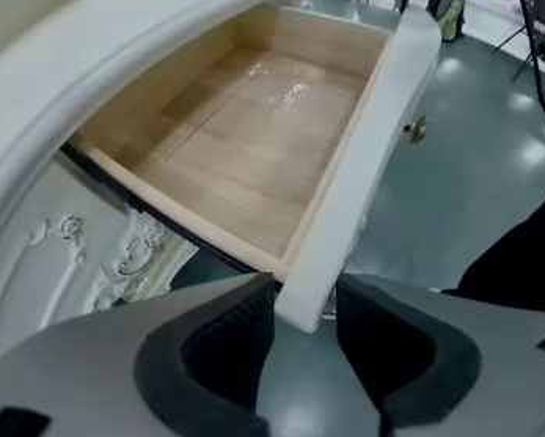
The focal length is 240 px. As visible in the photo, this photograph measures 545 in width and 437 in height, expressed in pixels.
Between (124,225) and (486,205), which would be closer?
(124,225)

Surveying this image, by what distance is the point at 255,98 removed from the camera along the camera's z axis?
0.941 ft

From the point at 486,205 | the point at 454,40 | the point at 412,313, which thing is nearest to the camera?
the point at 412,313

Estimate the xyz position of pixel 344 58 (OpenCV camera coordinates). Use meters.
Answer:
(0.099, -0.221, 0.270)

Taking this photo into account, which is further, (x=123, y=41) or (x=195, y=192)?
(x=195, y=192)

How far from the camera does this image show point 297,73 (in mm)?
298

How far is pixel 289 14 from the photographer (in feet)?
0.828

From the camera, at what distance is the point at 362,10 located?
5.188 feet

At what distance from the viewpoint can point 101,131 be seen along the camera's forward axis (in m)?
0.227

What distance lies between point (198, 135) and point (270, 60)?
0.173 metres

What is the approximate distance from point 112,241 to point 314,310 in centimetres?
24.3

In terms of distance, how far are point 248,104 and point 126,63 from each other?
166 millimetres

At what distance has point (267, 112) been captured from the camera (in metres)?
0.276

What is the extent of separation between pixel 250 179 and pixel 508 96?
1.997 metres

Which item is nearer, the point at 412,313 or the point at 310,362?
the point at 412,313

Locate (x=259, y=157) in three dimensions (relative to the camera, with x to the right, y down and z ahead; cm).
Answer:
(-1.5, -6.5, 25.3)

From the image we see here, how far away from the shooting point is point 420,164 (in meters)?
0.951

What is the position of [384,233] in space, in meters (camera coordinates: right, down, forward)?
(0.420, 0.070, 0.856)

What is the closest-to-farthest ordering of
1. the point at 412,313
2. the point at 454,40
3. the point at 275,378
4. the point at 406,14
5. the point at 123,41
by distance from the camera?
1. the point at 412,313
2. the point at 123,41
3. the point at 406,14
4. the point at 275,378
5. the point at 454,40

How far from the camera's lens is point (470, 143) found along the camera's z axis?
37.70 inches

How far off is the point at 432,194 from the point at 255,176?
0.963 m

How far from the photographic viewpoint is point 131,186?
0.174 metres

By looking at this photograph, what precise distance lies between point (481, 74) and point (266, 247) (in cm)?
204.6
